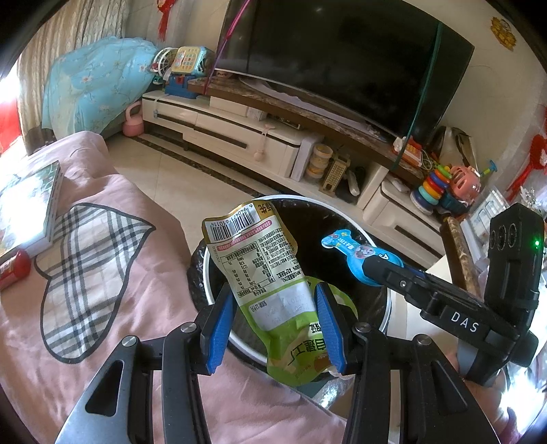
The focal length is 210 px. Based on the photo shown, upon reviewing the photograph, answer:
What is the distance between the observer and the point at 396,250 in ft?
3.329

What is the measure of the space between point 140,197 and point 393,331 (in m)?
0.895

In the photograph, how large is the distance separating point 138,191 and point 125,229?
9.2 centimetres

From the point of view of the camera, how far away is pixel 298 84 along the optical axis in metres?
0.817

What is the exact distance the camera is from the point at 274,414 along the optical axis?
0.136m

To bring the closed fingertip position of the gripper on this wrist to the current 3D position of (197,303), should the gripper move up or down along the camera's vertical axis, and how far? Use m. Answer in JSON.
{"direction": "down", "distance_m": 0.041}

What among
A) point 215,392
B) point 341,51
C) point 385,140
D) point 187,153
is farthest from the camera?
point 187,153

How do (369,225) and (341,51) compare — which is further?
(369,225)

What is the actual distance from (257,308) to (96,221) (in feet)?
0.792

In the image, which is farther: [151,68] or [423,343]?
[151,68]

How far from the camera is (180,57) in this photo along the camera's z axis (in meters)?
0.875

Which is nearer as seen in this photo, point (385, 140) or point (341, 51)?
point (341, 51)

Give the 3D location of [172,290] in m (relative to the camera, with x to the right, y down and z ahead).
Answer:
(-0.103, 0.061, 0.191)

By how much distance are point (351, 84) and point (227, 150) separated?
0.686 m

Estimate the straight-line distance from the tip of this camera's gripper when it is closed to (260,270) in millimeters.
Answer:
23

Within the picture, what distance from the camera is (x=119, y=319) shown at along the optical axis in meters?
0.149

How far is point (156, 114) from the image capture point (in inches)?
42.41

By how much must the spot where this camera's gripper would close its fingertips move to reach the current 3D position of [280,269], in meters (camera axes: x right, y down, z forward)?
(0.002, -0.013, -0.017)

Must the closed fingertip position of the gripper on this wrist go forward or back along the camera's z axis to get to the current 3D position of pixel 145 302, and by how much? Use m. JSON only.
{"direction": "forward", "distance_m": 0.042}

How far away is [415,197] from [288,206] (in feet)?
2.720

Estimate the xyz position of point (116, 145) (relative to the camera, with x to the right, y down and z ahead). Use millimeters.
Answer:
(-1059, -557, 1054)

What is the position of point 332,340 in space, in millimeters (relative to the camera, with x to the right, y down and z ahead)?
(24, 46, 79)

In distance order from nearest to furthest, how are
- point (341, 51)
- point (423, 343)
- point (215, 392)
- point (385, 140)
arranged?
point (423, 343), point (215, 392), point (341, 51), point (385, 140)

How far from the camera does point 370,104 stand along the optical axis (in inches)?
30.24

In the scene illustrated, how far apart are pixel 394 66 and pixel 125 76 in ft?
4.798

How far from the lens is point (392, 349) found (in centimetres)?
6.6

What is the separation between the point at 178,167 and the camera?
1030 mm
